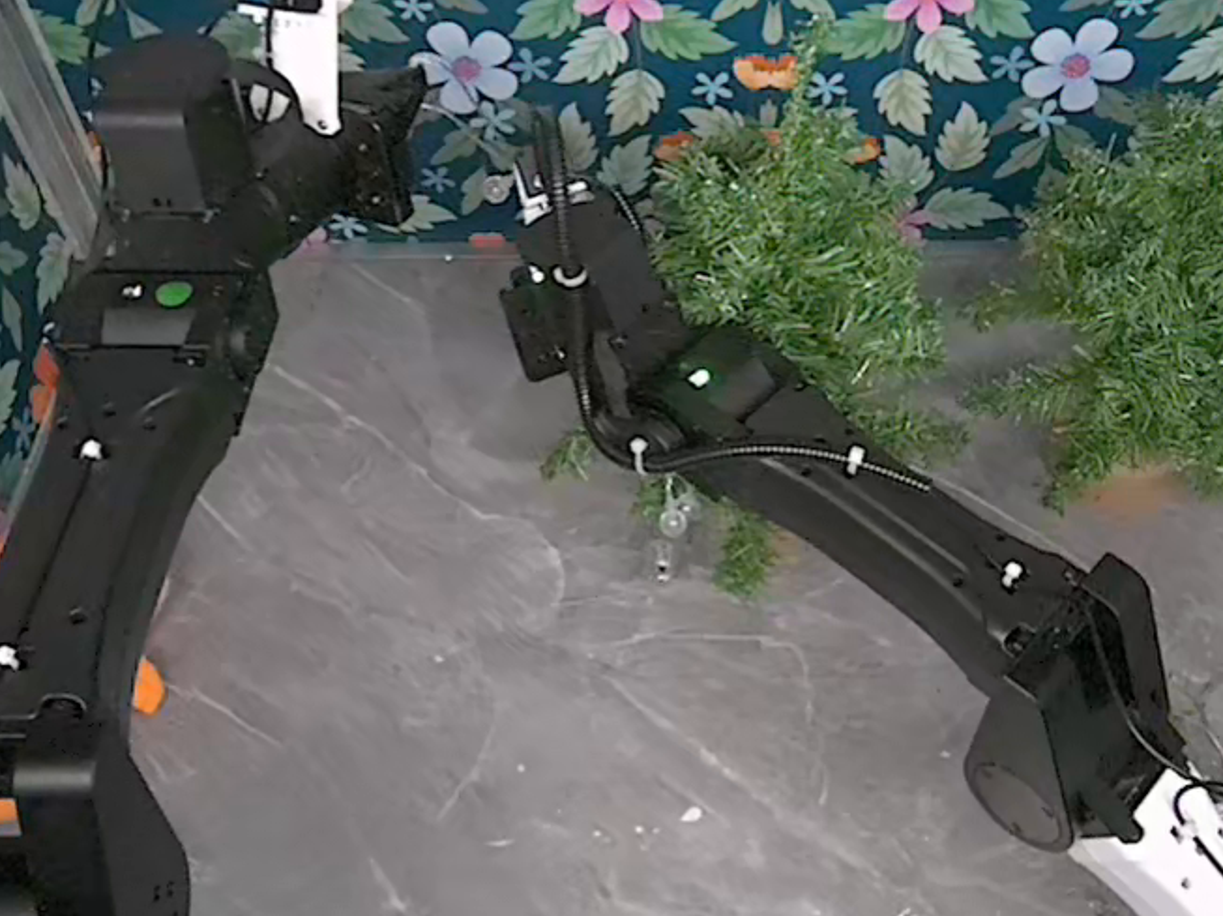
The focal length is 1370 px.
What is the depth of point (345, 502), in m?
1.07
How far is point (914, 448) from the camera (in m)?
0.96
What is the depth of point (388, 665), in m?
0.98
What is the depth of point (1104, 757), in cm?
65.6
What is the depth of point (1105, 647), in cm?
63.6
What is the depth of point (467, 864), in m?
0.89
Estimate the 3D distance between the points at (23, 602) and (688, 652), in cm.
56.5
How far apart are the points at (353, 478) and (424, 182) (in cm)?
28.4
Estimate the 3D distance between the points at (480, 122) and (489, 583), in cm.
40.0
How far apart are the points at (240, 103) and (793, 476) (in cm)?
35.3
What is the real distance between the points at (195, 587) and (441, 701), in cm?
21.3
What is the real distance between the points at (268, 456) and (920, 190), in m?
0.60
